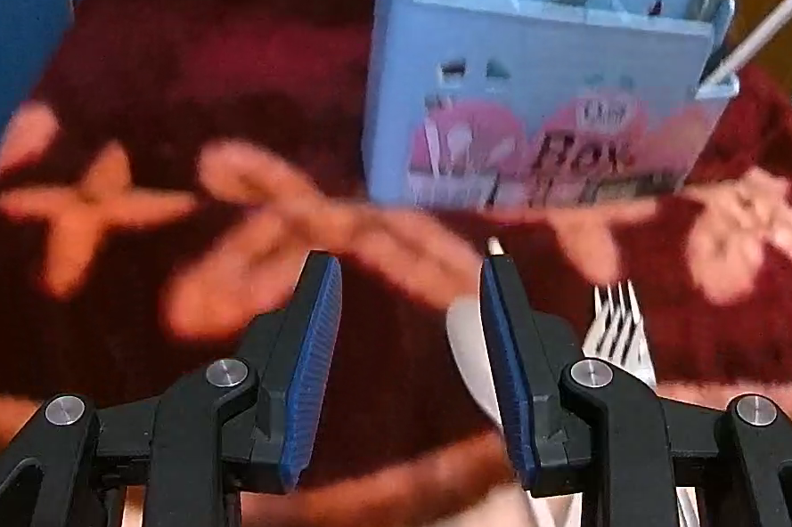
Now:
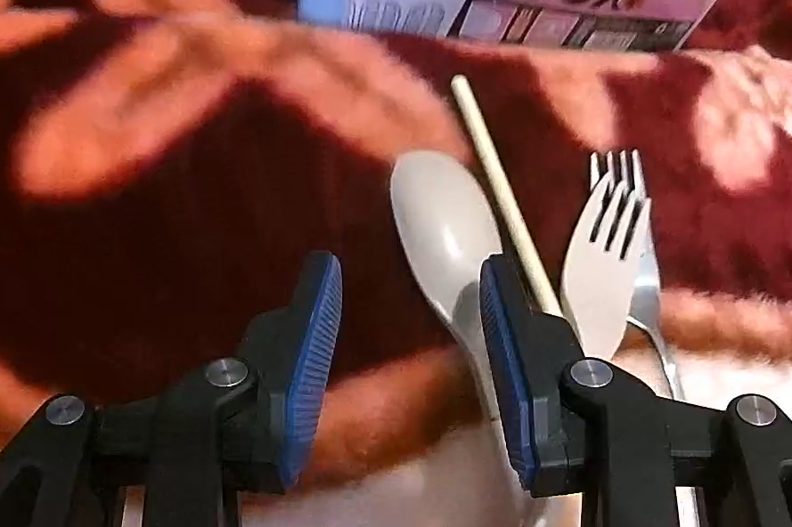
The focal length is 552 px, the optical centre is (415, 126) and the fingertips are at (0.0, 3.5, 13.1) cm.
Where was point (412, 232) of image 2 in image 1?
[463, 357]
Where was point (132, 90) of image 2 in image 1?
[251, 261]
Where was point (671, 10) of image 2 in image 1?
[662, 163]
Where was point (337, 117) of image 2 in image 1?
[405, 276]
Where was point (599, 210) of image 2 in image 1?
[602, 330]
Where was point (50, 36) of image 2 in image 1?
[177, 217]
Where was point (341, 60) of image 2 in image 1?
[405, 233]
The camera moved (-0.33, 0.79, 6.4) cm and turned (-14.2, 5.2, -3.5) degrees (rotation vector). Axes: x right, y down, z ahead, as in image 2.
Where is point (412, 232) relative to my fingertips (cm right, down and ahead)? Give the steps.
Same point in image 1: (463, 357)
Lens distortion: too large to triangulate
Depth by eye: about 14.3 cm
Right of the camera = (x - centre x) * depth / focal length = (412 - 415) * 14.3 / 552 = -0.1 cm
Down from the camera = (y - centre y) * depth / focal length = (232 - 126) * 14.3 / 552 = 2.7 cm
From the fingertips = (right, down, depth) - fingertips = (-0.1, 2.7, 14.3) - (0.0, 3.5, 13.1) = (-0.1, -0.8, 1.2) cm
Is that point where the fingertips would close? maybe
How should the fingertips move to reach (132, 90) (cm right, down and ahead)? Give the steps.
Same point in image 1: (251, 261)
Lens distortion: too large to triangulate
Depth by eye: about 15.2 cm
Right of the camera: about -8.6 cm
Down from the camera: about -1.1 cm
From the fingertips = (right, down, depth) - fingertips = (-8.6, -1.1, 15.2) - (0.0, 3.5, 13.1) = (-8.6, -4.6, 2.1) cm
Is that point where the fingertips would close? no
